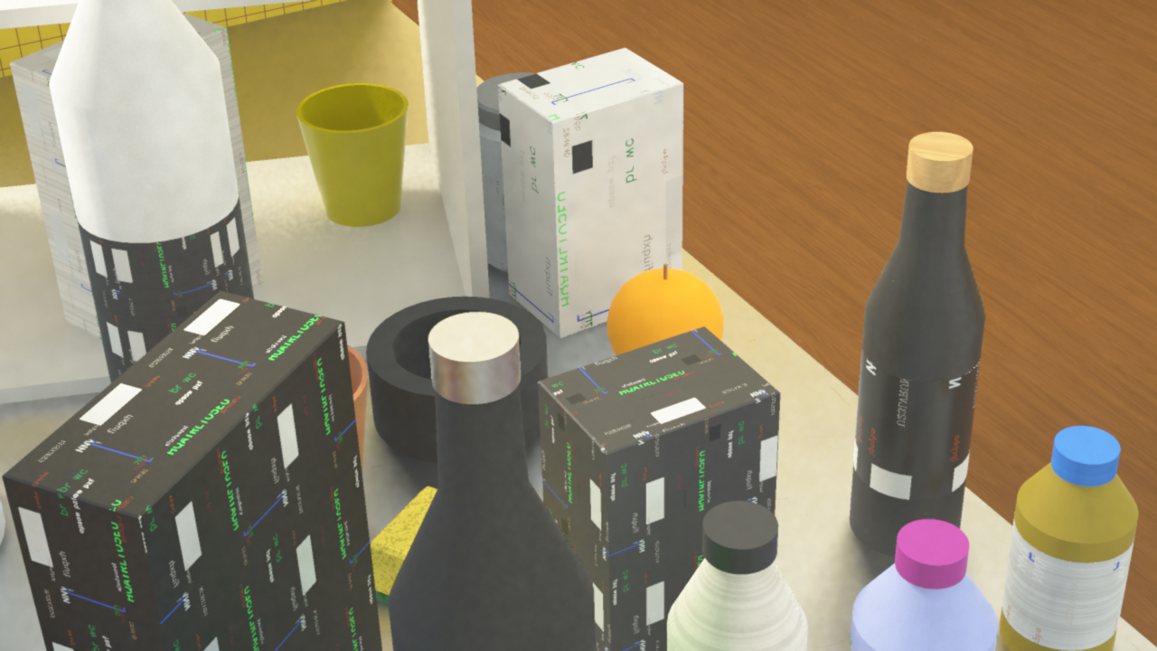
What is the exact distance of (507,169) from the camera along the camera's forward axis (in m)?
1.12

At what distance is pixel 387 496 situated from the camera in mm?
1003

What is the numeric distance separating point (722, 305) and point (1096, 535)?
0.38 meters

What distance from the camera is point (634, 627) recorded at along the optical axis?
83.7 centimetres

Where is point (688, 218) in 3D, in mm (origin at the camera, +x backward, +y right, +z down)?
(-2488, 154, -150)

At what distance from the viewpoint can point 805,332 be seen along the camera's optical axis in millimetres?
2239

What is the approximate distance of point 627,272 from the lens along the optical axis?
1139mm

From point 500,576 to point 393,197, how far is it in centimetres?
65.5

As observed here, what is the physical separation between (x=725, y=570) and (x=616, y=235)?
44.8 centimetres

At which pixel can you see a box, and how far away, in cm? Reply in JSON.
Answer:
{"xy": [653, 470], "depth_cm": 79.2}

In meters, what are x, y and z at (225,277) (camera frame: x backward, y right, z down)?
(-0.975, -0.194, -0.027)

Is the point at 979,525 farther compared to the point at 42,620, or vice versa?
the point at 979,525

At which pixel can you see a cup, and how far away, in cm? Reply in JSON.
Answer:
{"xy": [356, 157], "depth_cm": 120.1}

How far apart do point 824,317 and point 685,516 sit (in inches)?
58.10

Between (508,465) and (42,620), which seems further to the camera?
(42,620)

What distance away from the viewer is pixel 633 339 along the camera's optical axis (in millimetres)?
1057

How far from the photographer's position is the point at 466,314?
60.3 centimetres

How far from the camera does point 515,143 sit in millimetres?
1100

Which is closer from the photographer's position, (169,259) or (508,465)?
(508,465)
